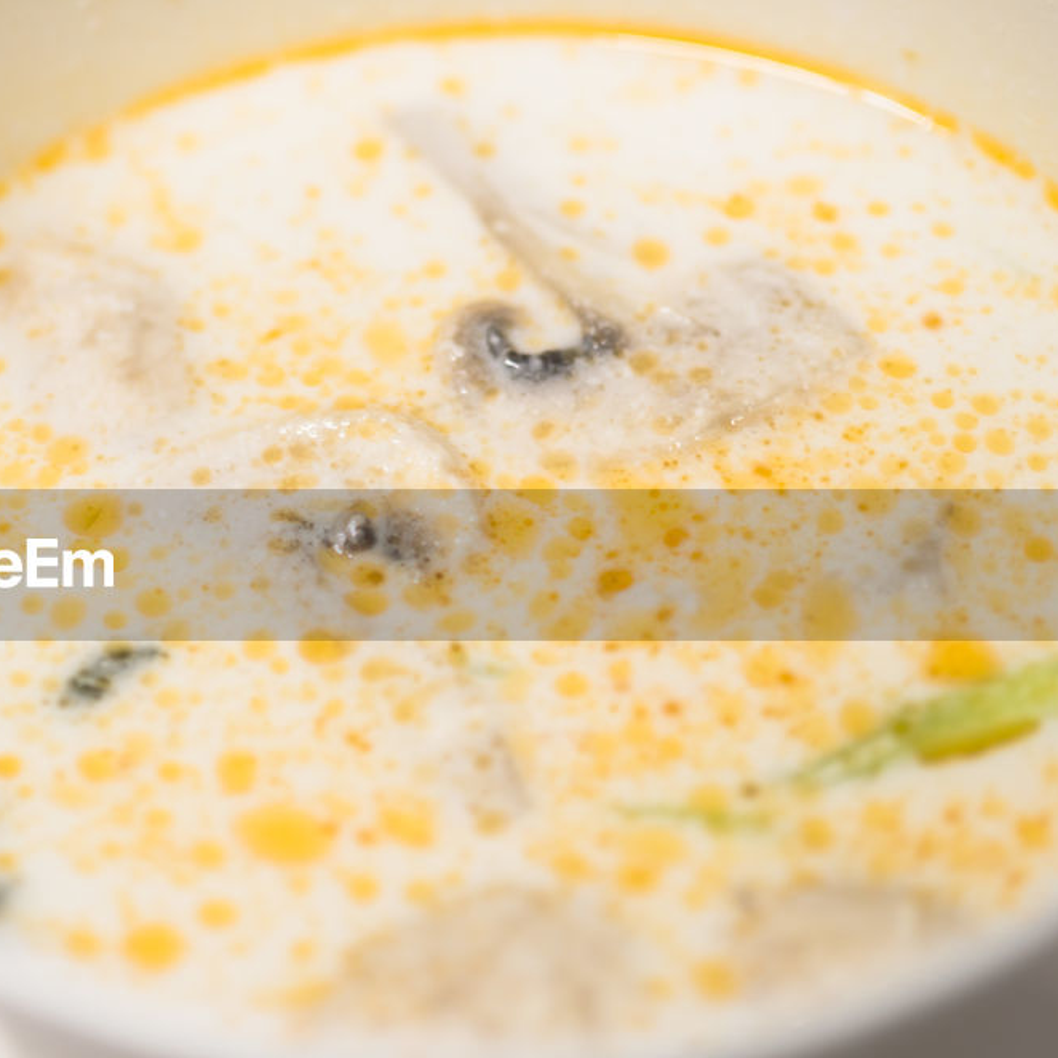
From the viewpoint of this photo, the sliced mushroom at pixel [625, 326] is 255 mm away.
